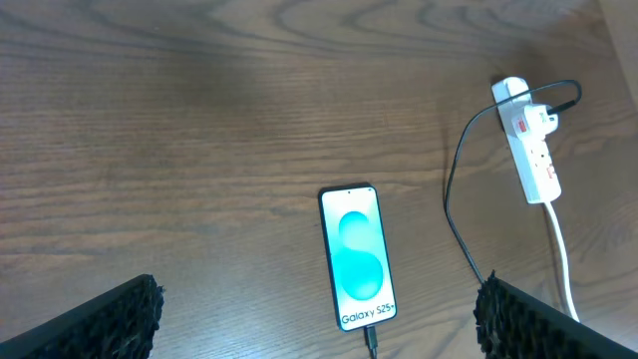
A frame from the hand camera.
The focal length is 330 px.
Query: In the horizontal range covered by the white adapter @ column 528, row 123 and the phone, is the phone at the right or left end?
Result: Left.
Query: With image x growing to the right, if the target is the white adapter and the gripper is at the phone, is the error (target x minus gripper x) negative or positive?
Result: Positive.
